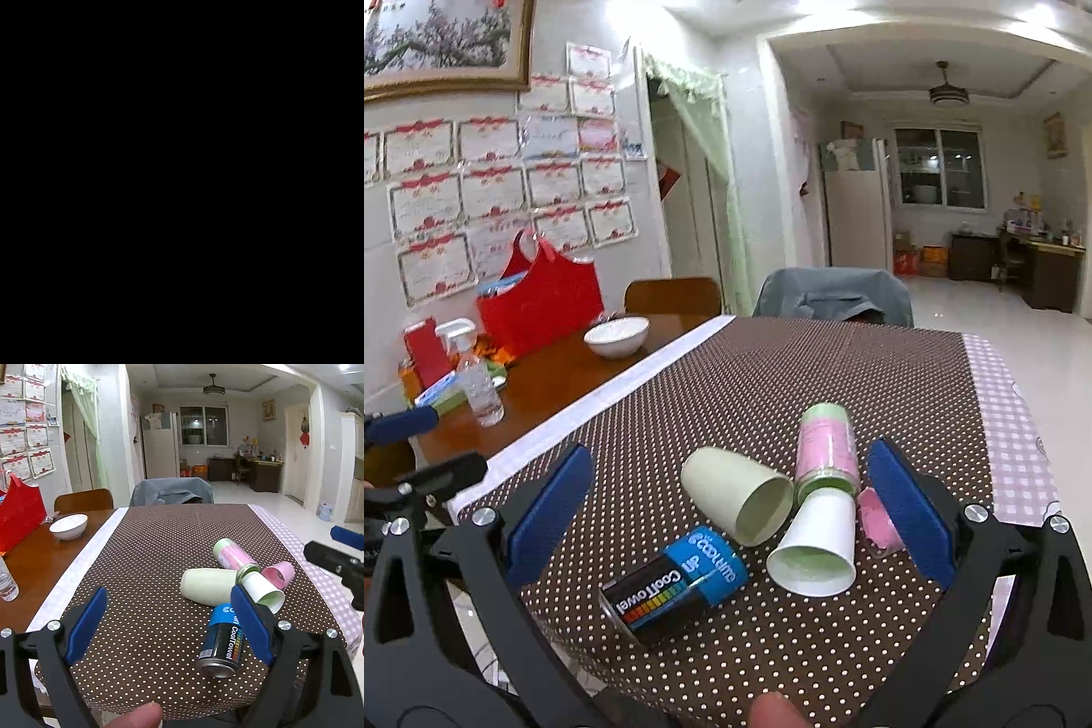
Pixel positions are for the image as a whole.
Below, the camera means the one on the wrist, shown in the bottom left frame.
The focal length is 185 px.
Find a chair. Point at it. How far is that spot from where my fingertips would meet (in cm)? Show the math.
Where the fingertips would meet: at (168, 586), depth ≈ 13.1 cm
Chair: at (171, 491), depth ≈ 112.1 cm
Forward = object depth − fingertip depth = 112.1 − 13.1 = 99.0 cm
Right of the fingertips ≈ 1.7 cm
Down from the fingertips ≈ -32.6 cm
Straight-line distance = √(forward² + right² + down²) = √(99.0² + 1.7² + (-32.6)²) = 104.2 cm
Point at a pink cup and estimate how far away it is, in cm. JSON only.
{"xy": [279, 575], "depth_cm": 33.5}
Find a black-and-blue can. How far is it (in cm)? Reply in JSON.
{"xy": [222, 641], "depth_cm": 21.8}
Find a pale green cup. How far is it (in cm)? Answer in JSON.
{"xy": [207, 585], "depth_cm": 32.8}
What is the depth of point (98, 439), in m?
2.010
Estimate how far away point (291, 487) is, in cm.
341.2
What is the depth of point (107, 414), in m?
1.950
